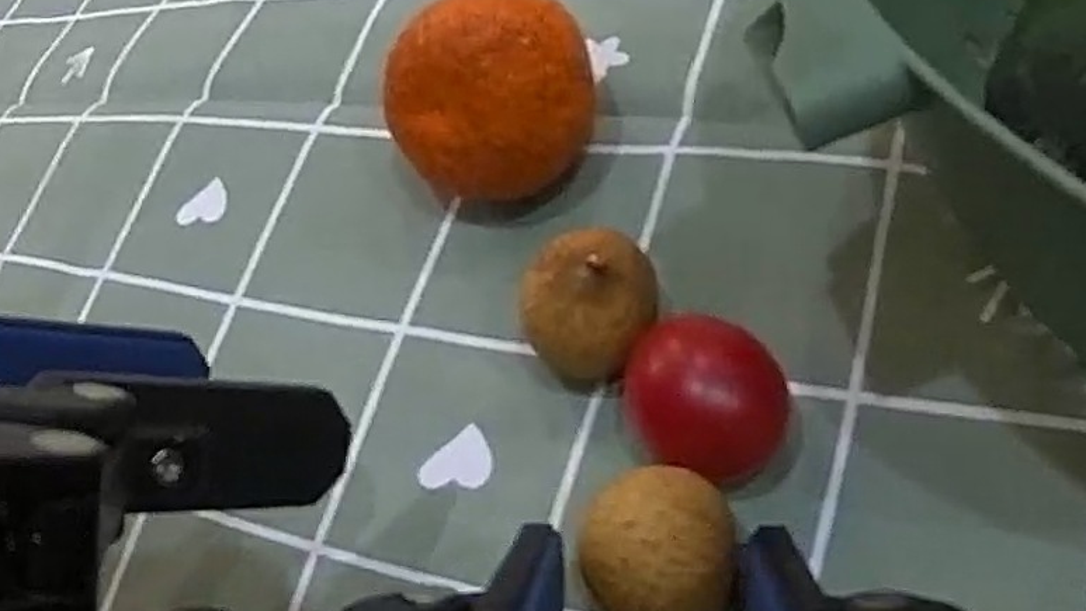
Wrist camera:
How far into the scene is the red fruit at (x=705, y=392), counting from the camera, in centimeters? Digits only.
17.0
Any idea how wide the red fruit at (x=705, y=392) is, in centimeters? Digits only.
2.8
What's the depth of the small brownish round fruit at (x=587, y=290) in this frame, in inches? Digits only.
7.3
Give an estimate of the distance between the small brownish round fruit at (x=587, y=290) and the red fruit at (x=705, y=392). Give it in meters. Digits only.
0.030
